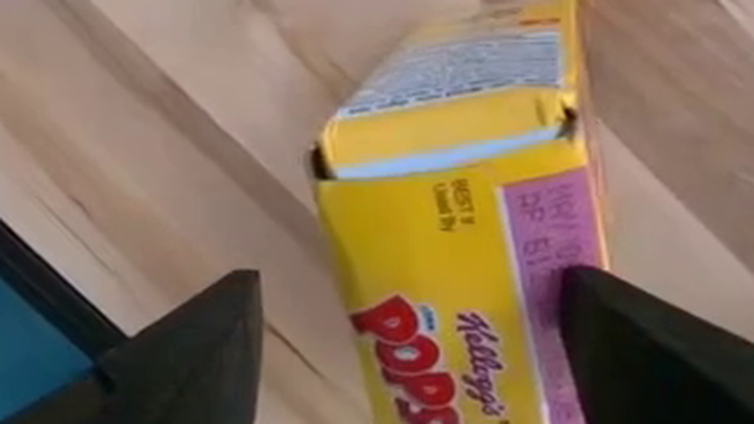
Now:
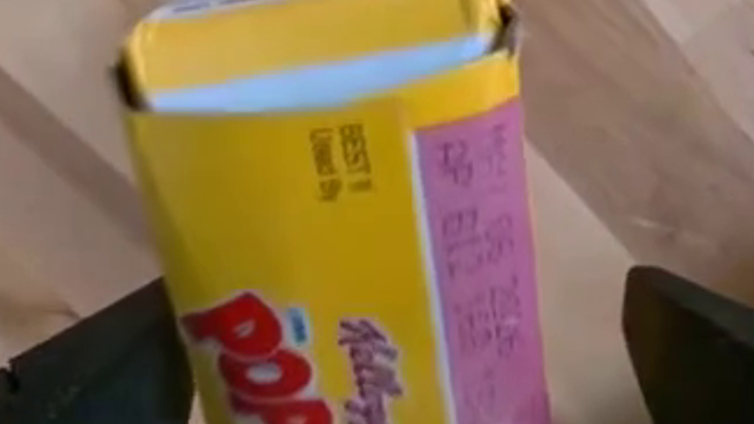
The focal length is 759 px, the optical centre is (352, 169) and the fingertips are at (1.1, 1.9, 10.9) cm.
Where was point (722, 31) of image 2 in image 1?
out of view
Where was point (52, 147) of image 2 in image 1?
[259, 190]
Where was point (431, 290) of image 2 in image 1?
[518, 291]
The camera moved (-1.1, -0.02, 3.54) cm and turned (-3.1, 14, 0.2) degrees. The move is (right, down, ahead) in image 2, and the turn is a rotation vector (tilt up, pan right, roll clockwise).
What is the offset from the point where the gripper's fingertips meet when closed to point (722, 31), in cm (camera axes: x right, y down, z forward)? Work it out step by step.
In image 1: out of view, so can't triangulate
Depth by eye ≈ 19.3 cm
Right of the camera = (x - centre x) × depth / focal length = (722 - 352) × 19.3 / 759 = 9.4 cm
Down from the camera = (y - centre y) × depth / focal length = (31 - 169) × 19.3 / 759 = -3.5 cm
From the fingertips = (right, down, depth) - fingertips = (9.4, -3.5, 19.3) - (1.1, 1.9, 10.9) = (8.3, -5.4, 8.4) cm
If I closed now, would that point be between the fingertips? no
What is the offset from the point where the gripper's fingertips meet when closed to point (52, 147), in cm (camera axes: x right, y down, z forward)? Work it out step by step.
In image 1: (259, 190)
Lens distortion: small
With the camera's turn undone = (259, 190) rotated by (3.1, -14, -0.2) degrees = (61, 149)
Parallax in x = 61 - 52 = 9 px, too small to triangulate
Depth by eye ≈ 20.7 cm
Right of the camera = (x - centre x) × depth / focal length = (52 - 352) × 20.7 / 759 = -8.2 cm
Down from the camera = (y - centre y) × depth / focal length = (147 - 169) × 20.7 / 759 = -0.6 cm
From the fingertips = (right, down, depth) - fingertips = (-8.2, -0.6, 20.7) - (1.1, 1.9, 10.9) = (-9.3, -2.5, 9.8) cm
If I closed now, would that point be between the fingertips? no
